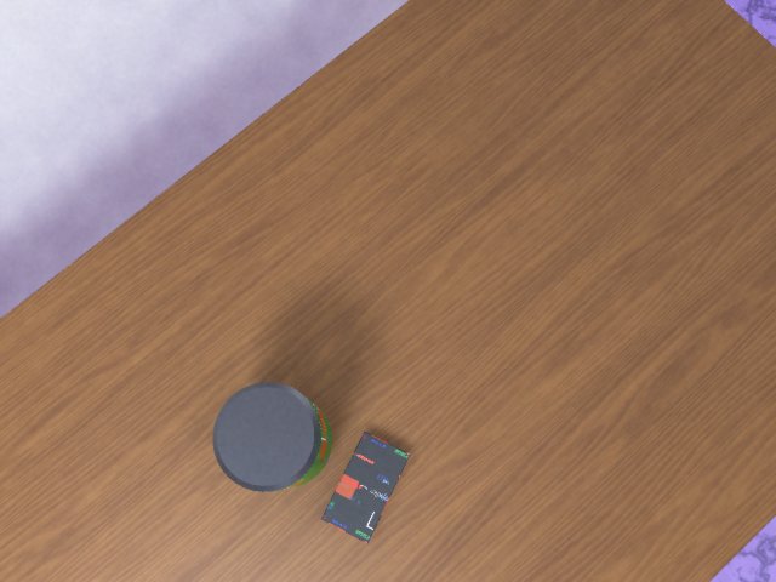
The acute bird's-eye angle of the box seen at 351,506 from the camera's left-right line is 64°.
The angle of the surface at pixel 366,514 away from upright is 90°.
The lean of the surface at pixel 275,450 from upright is 90°.
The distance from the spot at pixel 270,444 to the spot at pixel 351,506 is 11.9 cm.
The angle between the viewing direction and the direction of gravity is 13°.
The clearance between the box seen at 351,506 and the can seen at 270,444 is 1.6 cm.
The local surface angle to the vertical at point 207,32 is 0°.
